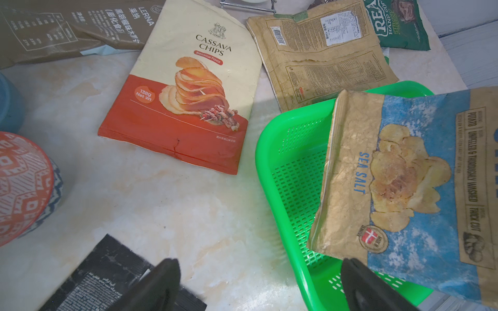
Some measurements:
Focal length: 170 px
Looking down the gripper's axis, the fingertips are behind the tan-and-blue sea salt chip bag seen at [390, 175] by 126 millimetres.
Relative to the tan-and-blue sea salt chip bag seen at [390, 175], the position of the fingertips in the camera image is lower.
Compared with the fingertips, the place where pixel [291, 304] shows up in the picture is lower.
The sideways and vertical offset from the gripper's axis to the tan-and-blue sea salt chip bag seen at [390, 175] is 170 millimetres right and 21 millimetres down.
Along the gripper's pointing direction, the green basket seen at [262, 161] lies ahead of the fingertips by 120 millimetres.
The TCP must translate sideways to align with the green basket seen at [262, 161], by 10 millimetres right.
